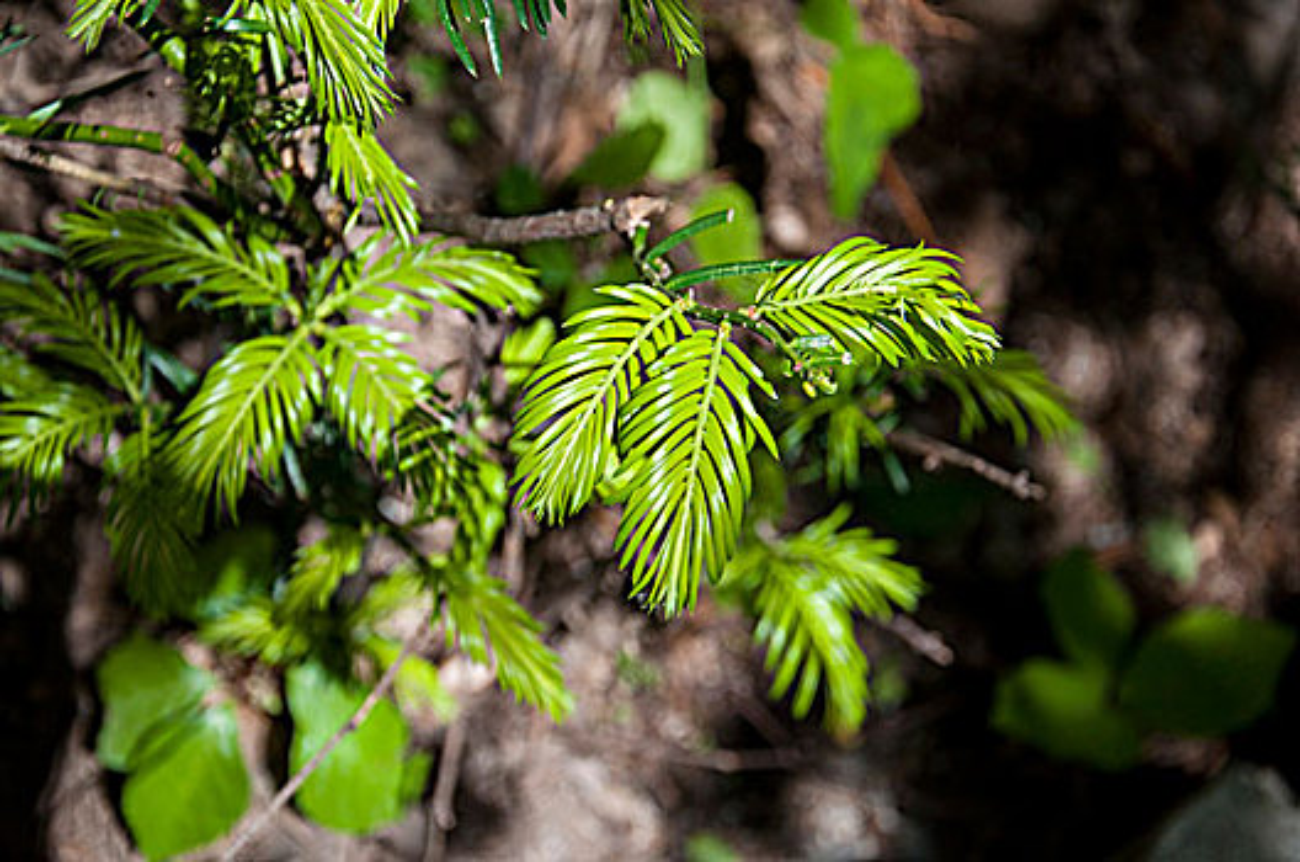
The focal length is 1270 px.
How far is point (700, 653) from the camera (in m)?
0.534
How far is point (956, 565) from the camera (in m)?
0.576
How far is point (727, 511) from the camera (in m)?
0.233
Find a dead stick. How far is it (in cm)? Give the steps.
Position in the image: (550, 222)
Edges: (424, 227), (666, 210)
Size in the image = sqrt((666 - 424)^2 + (227 - 210)^2) = 243 px
True size: about 5.3 cm
Depth = focal length * true size / size in the image = 1270 * 5.3 / 243 = 27.7 cm
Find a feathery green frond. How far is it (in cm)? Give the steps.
Position in the image: (688, 466)
Edges: (666, 614), (712, 331)
Size in the image = sqrt((712 - 666)^2 + (614 - 331)^2) = 287 px
True size: about 5.2 cm
Depth = focal length * true size / size in the image = 1270 * 5.2 / 287 = 23.0 cm
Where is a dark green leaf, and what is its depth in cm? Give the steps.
Position in the image: (353, 759)
Edges: (311, 663), (375, 828)
Size in the image = sqrt((375 - 311)^2 + (828 - 663)^2) = 177 px
True size: about 5.5 cm
Depth = focal length * true size / size in the image = 1270 * 5.5 / 177 = 39.5 cm
